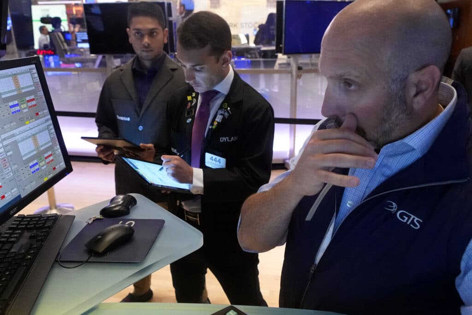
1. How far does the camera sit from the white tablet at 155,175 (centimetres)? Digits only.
286
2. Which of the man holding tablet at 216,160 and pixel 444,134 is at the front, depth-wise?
pixel 444,134
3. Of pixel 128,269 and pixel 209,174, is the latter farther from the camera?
yes
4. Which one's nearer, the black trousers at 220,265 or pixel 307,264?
pixel 307,264
